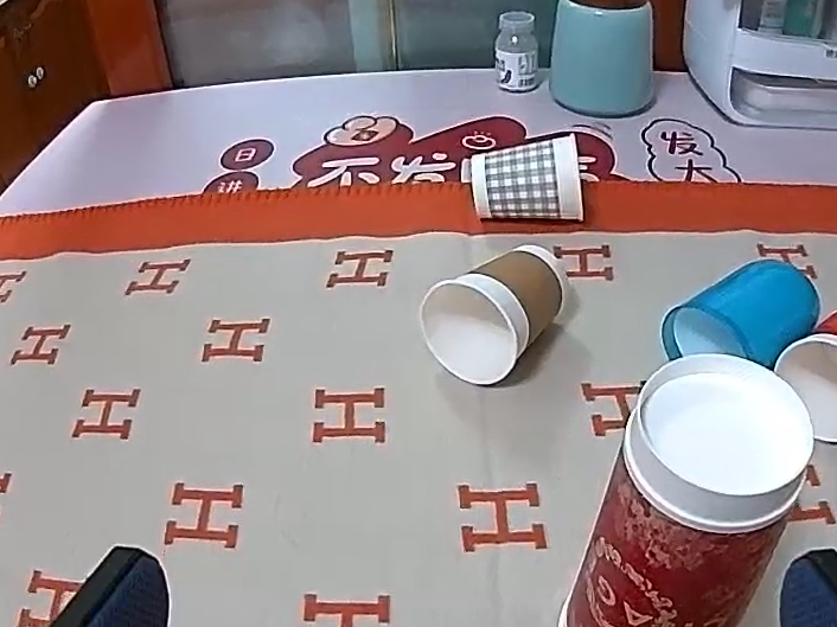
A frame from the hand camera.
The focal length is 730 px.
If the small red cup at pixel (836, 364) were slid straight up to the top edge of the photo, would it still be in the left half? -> no
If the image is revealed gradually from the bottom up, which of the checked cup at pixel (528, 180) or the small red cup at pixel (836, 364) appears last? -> the checked cup
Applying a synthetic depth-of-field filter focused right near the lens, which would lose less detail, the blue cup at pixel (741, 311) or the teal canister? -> the blue cup
